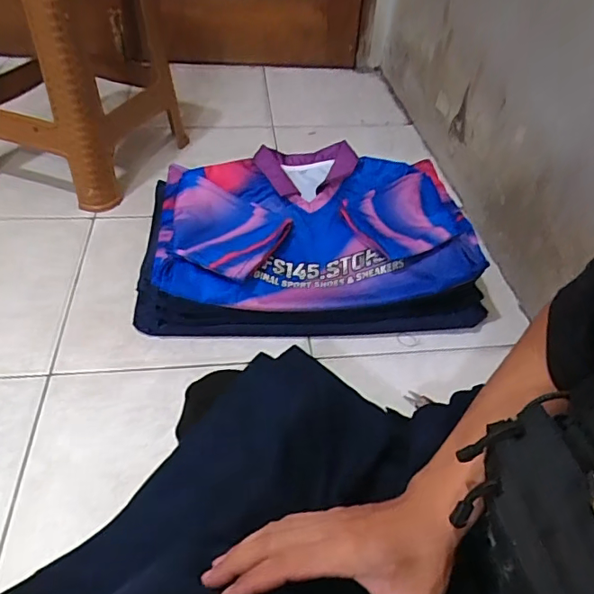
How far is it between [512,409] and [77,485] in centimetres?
52.6

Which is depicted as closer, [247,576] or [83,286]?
[247,576]

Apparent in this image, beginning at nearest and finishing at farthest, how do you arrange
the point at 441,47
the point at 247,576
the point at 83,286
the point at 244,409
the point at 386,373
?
1. the point at 247,576
2. the point at 244,409
3. the point at 386,373
4. the point at 83,286
5. the point at 441,47

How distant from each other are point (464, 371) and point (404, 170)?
1.316ft

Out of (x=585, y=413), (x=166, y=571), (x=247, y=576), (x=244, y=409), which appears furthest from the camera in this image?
(x=244, y=409)

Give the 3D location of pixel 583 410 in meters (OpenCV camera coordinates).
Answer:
(0.172, 0.068, 0.307)

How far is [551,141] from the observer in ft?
2.60

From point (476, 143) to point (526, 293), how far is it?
379mm

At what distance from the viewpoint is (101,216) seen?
1023 mm

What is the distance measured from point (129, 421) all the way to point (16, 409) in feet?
0.52

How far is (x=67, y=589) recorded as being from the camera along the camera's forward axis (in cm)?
39.0

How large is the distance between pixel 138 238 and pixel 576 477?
0.89m

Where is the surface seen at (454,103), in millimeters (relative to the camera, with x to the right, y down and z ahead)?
(351, -431, 1143)

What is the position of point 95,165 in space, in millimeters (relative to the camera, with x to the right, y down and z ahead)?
(-387, -254, 985)

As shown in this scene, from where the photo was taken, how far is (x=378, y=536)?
35.3 centimetres

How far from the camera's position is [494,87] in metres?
0.94

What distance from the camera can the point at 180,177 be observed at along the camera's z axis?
37.26 inches

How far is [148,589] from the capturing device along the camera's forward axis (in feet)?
1.24

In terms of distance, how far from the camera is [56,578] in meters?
0.40

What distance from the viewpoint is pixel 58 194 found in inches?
41.24

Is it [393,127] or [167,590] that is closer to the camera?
[167,590]

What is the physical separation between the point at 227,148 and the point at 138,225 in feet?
1.40

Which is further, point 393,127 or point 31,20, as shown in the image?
point 393,127
